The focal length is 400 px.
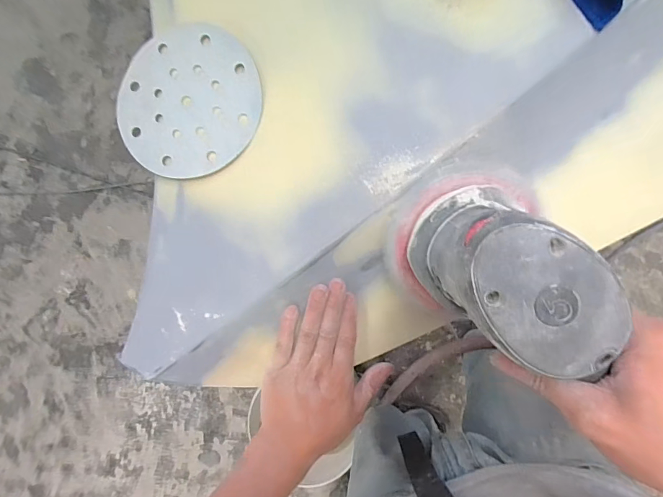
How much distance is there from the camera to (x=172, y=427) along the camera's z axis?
1341mm

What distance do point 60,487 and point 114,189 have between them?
3.559 ft

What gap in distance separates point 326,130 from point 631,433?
30.9 centimetres

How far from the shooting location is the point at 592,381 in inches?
9.43

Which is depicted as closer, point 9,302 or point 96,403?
point 96,403

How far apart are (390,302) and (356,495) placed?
13.66 inches

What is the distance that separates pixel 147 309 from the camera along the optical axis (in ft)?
1.275

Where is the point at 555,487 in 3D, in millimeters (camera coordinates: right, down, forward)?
(219, 233, 389)

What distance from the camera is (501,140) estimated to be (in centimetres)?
35.4

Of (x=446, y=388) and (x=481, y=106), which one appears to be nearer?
(x=481, y=106)

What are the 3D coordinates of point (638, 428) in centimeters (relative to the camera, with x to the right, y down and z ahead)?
(16.7, 9.8, 21.7)

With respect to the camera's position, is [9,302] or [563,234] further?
[9,302]

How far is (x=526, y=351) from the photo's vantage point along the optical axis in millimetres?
205

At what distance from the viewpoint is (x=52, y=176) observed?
1.632m

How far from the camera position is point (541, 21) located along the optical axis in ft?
1.140

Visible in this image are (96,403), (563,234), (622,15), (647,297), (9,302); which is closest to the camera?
(563,234)

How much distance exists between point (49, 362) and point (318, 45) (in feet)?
5.590

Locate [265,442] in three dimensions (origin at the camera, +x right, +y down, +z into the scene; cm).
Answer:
(-6.3, 18.6, 38.2)

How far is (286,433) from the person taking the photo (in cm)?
38.1

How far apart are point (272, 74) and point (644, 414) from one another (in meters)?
0.374

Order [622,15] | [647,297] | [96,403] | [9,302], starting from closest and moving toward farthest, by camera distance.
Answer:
[622,15] < [647,297] < [96,403] < [9,302]

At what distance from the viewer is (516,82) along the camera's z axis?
0.350 metres

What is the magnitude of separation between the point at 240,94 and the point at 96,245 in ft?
4.709
